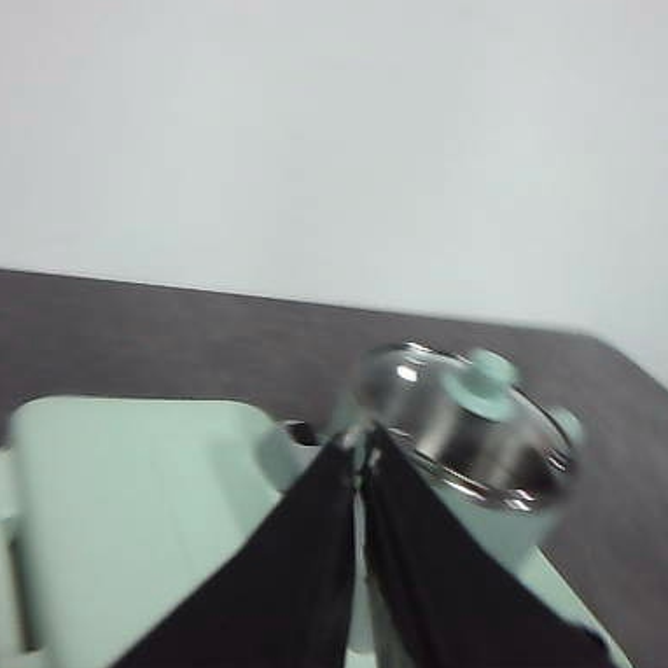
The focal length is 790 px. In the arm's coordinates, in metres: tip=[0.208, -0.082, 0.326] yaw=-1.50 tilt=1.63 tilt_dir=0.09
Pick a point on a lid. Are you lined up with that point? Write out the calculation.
Lid: pixel (469, 408)
Where the gripper would land if lowered straight down: below the image
Offset right in the image ≈ 0.117 m
Offset up in the image ≈ 0.337 m
Image right, in the arm's axes = (cos(yaw), sin(yaw)) = (cos(-1.50), sin(-1.50)) = (0.071, -0.997)
Image up, in the arm's axes = (-sin(yaw), cos(yaw)) = (0.997, 0.071)
Move = offset right × image right + offset up × image up = 0.117 × (0.071, -0.997) + 0.337 × (0.997, 0.071) = (0.344, -0.093) m
New position = tip + move = (0.208, -0.082) + (0.344, -0.093) = (0.552, -0.175) m
Distance to move = √(0.344² + (-0.093)²) = 0.356 m
Lined up (within 0.02 m)? 0.356 ≥ 0.02, so no
